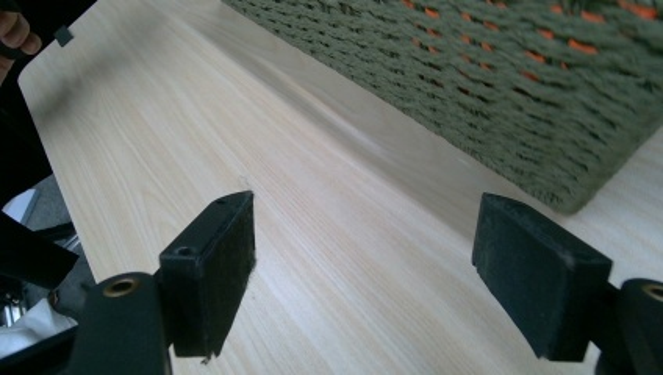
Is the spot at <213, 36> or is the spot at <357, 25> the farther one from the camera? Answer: The spot at <213, 36>.
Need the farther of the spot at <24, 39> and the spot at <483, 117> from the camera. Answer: The farther one is the spot at <24, 39>.
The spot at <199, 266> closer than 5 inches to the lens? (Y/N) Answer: Y
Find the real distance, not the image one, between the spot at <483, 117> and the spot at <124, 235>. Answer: Roughly 11.0 inches in a straight line.
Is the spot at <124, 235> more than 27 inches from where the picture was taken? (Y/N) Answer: N
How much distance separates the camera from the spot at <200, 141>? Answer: The camera is 11.4 inches from the spot at <200, 141>.
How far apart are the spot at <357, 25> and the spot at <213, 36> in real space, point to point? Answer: They're about 8.5 inches apart.
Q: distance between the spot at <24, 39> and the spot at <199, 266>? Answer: Approximately 17.2 inches.
